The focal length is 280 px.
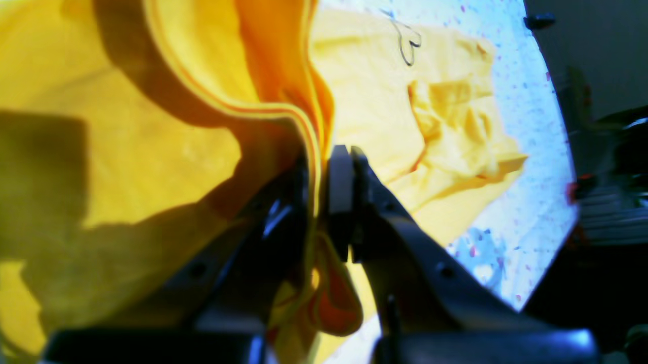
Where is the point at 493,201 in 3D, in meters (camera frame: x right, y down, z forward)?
(0.186, 0.019, 0.310)

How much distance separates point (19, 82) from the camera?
3.82 inches

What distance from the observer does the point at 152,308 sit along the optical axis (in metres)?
0.052

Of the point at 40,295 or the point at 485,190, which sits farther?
the point at 485,190

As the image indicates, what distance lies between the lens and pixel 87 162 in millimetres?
105

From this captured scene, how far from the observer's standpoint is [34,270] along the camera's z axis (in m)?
0.091

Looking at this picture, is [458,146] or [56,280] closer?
[56,280]

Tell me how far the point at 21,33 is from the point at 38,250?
0.081m

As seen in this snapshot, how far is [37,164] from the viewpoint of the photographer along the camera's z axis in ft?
0.317

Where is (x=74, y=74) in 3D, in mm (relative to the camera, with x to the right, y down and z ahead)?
(-100, -43, 106)

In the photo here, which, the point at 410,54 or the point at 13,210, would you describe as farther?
the point at 410,54

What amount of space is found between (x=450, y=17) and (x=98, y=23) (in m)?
0.376

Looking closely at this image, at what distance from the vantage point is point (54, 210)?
0.098 metres

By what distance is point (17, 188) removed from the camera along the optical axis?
0.303 feet

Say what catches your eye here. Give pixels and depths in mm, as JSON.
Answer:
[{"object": "T-shirt", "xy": [152, 152], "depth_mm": 113}]

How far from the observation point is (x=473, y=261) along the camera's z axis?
0.855ft

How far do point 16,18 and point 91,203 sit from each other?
7.4cm

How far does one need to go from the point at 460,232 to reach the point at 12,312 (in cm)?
27.9
